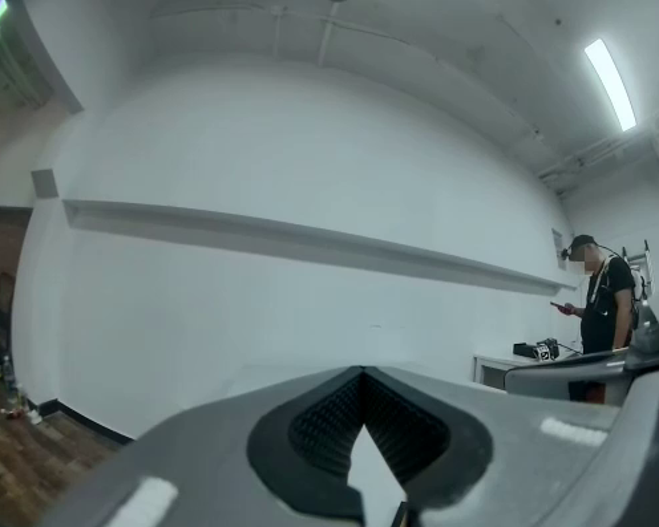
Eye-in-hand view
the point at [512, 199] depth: 143 centimeters
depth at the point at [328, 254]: 111 centimeters
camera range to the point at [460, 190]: 127 centimeters
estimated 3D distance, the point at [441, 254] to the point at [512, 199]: 123 centimeters
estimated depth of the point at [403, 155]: 122 centimeters
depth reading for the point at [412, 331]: 111 centimeters
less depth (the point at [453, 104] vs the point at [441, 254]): the point at [441, 254]
